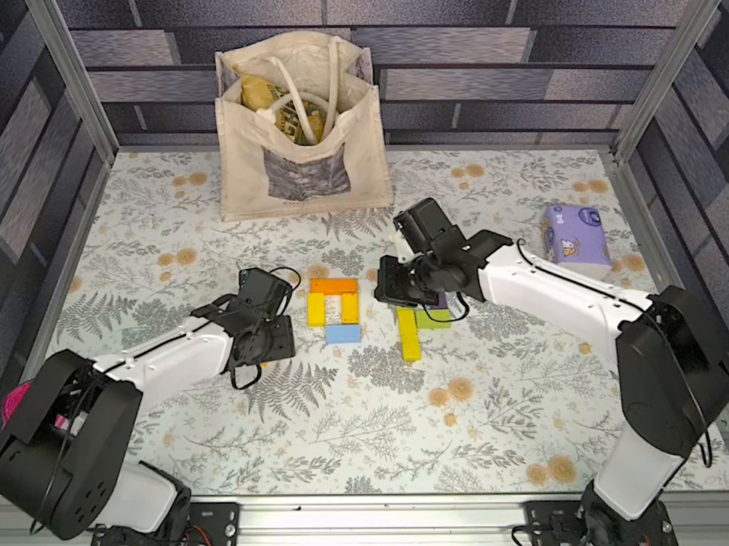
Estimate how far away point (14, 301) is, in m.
0.919
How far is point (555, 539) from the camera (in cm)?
74.4
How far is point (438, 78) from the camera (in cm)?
113.7
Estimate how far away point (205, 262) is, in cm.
104.4
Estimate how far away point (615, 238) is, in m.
1.083
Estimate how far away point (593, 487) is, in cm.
66.1
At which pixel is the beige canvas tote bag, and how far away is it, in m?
(301, 121), 0.974 m
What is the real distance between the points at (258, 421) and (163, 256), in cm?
38.0
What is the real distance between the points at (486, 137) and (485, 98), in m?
0.118
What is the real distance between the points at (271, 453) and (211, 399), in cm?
13.3
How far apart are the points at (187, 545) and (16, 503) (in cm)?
38.0
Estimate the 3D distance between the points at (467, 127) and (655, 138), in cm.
39.5
